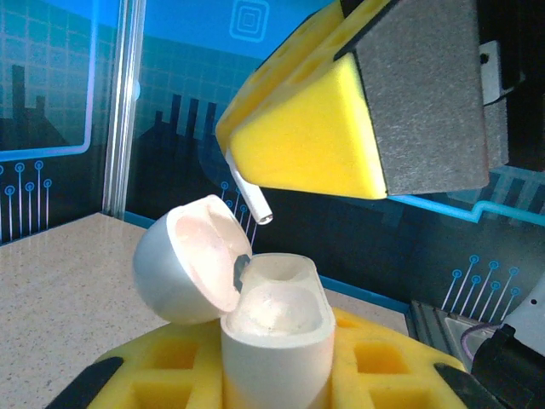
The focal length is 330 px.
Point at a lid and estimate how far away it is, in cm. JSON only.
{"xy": [193, 290], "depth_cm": 5.6}
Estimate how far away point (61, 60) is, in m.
0.59
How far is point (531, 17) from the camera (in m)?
0.08
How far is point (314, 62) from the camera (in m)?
0.08
